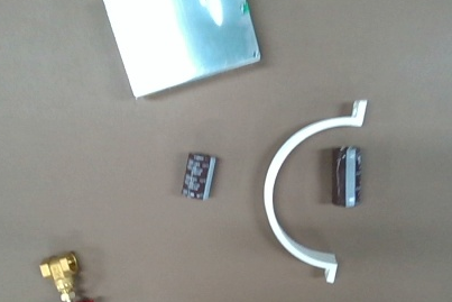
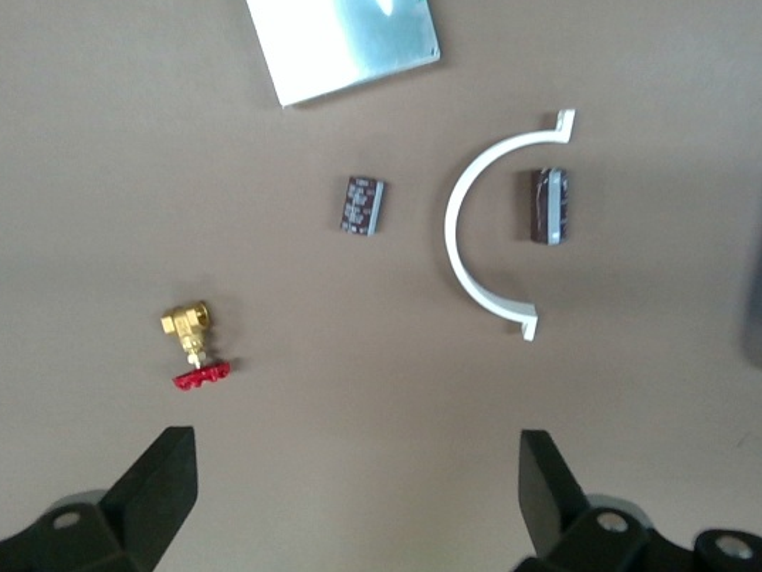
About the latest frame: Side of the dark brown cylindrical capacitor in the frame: right.
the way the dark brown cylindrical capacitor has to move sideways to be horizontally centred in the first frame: left.
